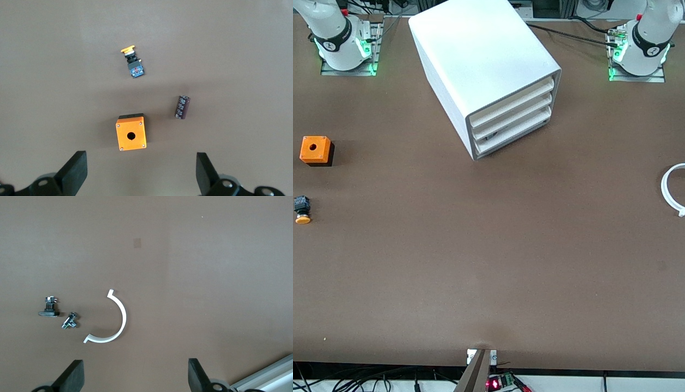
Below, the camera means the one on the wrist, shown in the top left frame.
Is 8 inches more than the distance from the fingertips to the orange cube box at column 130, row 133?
no

